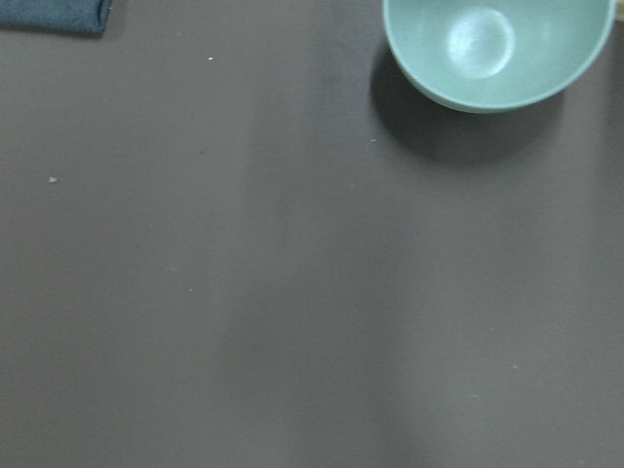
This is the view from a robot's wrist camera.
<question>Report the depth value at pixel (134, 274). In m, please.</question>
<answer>0.354</answer>
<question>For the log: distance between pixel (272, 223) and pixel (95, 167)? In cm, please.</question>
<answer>15.5</answer>
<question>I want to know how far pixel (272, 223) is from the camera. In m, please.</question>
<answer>0.340</answer>
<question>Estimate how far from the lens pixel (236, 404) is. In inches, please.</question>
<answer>13.2</answer>
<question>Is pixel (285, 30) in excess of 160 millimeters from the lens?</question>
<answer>yes</answer>
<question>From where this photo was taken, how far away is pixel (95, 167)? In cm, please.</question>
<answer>36.4</answer>
